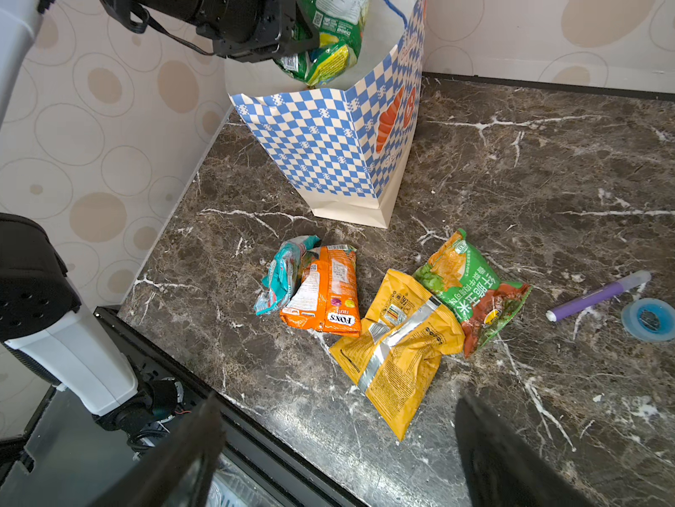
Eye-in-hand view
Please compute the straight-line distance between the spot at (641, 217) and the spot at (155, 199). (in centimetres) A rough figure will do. 95 centimetres
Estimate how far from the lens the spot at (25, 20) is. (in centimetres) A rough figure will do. 16 centimetres
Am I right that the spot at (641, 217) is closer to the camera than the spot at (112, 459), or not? yes
